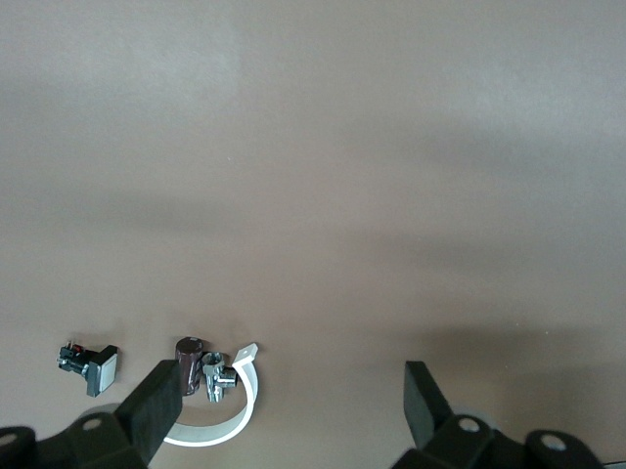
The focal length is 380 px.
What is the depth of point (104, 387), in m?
0.434
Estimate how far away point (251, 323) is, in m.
0.424
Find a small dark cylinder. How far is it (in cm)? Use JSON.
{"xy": [191, 364], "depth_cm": 41.8}
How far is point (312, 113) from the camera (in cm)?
34.5
